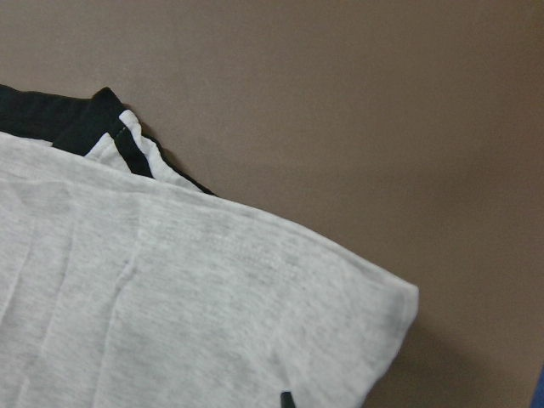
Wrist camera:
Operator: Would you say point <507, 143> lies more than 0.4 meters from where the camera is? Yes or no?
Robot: no
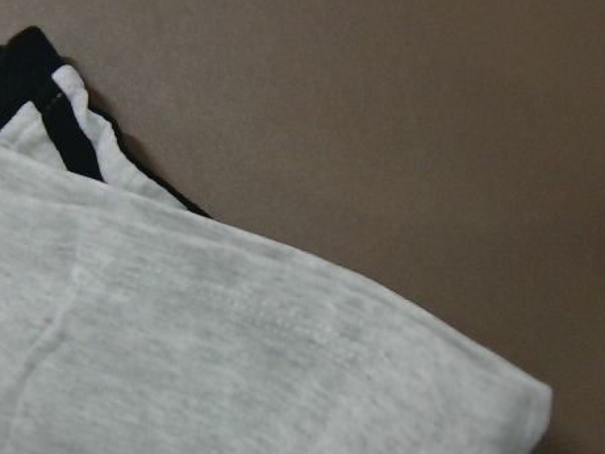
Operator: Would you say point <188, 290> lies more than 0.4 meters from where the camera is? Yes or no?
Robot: no
